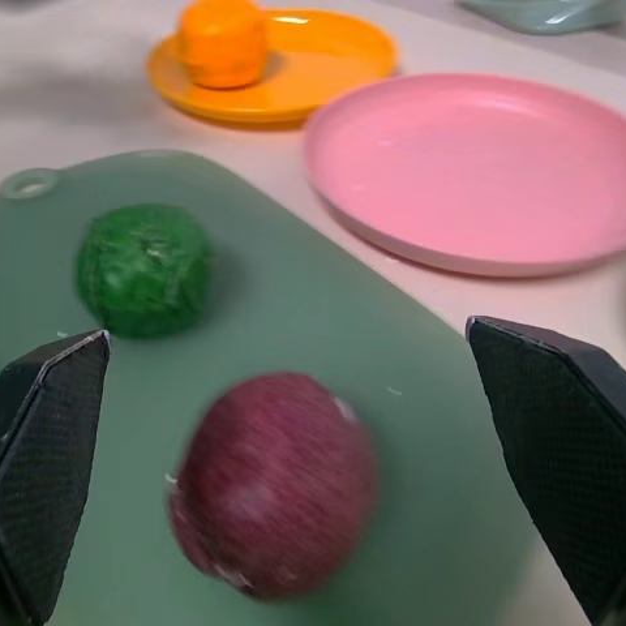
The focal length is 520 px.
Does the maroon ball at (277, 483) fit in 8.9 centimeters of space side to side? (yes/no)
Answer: Yes.
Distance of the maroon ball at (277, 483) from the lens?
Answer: Approx. 12.7 centimeters.
